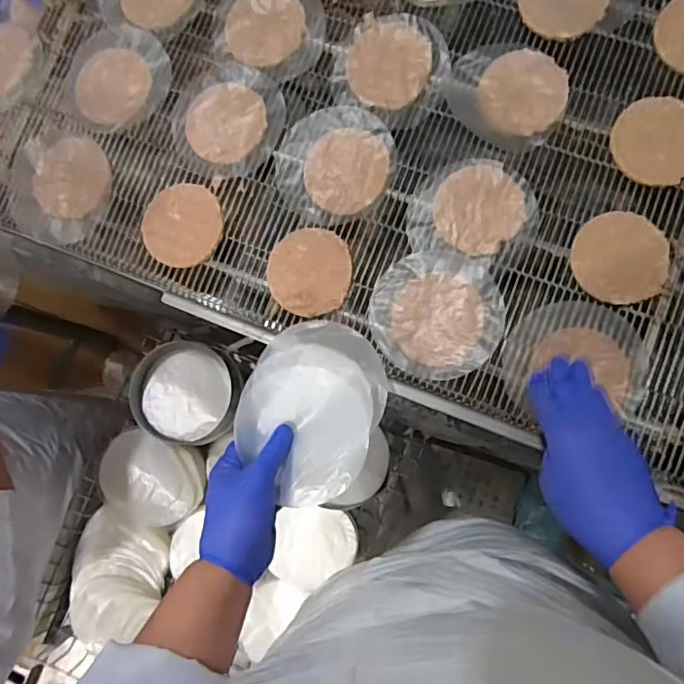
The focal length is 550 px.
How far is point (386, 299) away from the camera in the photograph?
0.527 metres

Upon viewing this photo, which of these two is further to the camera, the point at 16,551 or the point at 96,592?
the point at 96,592

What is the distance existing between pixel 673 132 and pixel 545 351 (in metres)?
0.244

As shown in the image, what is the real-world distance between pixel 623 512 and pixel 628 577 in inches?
1.72

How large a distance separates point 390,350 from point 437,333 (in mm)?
48

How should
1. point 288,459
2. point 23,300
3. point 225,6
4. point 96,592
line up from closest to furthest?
point 288,459 < point 225,6 < point 96,592 < point 23,300

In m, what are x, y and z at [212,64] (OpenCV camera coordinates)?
(-0.139, -0.296, 0.582)

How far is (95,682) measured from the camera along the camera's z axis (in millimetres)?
360

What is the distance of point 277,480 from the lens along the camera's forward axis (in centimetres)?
47.4

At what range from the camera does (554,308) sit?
20.17 inches

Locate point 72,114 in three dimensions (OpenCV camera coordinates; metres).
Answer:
(-0.292, -0.246, 0.590)

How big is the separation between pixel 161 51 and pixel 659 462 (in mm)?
648

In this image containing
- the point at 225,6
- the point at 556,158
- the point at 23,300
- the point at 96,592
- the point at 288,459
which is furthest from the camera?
the point at 23,300

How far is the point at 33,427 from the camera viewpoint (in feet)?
2.570

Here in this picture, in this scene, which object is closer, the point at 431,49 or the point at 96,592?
the point at 431,49

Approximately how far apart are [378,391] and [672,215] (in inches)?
13.08

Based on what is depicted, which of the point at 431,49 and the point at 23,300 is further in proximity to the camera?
the point at 23,300

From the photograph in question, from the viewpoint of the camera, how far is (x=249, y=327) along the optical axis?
54.1 centimetres

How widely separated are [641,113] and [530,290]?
8.05 inches

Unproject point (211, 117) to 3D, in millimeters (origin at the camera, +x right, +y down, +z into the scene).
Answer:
(-137, -236, 573)

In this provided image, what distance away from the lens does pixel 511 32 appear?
56.0cm

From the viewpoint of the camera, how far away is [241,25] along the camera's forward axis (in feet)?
1.911

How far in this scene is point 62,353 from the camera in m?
1.427
